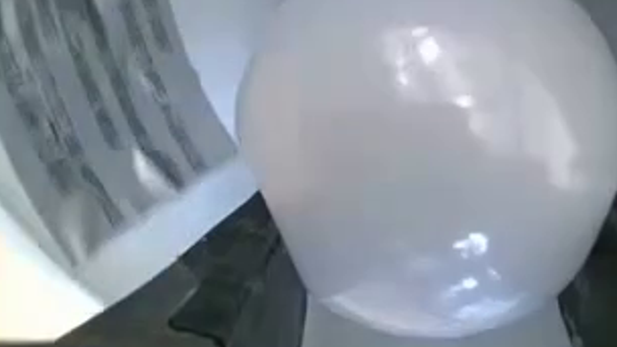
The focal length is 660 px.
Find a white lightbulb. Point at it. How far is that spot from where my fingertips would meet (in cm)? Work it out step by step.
Where the fingertips would meet: pixel (426, 200), depth ≈ 10.9 cm
White lightbulb: pixel (437, 134), depth ≈ 7.2 cm
Ahead = object depth - fingertip depth = 7.2 - 10.9 = -3.7 cm
Right of the fingertips ≈ -0.2 cm
Down from the fingertips ≈ -1.3 cm
Straight-line distance = sqrt(ahead^2 + right^2 + down^2) = sqrt((-3.7)^2 + (-0.2)^2 + (-1.3)^2) = 3.9 cm
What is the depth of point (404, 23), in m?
0.073
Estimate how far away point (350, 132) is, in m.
0.073
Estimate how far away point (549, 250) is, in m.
0.075
